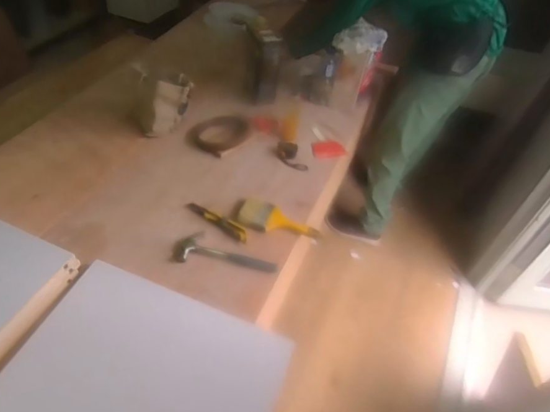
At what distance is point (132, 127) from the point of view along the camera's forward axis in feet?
4.395

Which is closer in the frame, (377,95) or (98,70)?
(377,95)

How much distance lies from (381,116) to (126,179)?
105.2cm

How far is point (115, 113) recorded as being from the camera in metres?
1.362

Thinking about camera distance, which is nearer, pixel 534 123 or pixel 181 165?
pixel 181 165

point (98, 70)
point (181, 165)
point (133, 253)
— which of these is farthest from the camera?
point (98, 70)

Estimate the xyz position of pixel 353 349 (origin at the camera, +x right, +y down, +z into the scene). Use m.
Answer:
(0.264, 0.496, 1.463)

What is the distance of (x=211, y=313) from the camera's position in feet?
2.852

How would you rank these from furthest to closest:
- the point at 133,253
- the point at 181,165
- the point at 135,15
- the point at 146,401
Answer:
the point at 135,15, the point at 181,165, the point at 133,253, the point at 146,401

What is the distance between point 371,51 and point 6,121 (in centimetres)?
147.3

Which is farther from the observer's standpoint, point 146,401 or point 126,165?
point 126,165

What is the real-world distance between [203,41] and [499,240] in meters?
1.365

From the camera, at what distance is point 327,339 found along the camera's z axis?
4.799 ft

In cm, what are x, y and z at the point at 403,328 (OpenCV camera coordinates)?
(43.6, 42.6, 149.8)

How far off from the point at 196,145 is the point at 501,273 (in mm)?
1186

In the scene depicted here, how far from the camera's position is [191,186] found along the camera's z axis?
1174 mm

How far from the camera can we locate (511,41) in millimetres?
2177

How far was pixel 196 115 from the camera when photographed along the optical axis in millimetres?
1414

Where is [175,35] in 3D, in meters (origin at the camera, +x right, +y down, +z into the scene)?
(-0.444, -0.746, 1.798)

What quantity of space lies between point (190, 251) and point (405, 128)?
36.51 inches

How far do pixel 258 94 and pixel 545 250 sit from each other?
3.677ft

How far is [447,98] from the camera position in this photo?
1.422m

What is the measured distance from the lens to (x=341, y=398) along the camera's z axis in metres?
1.378
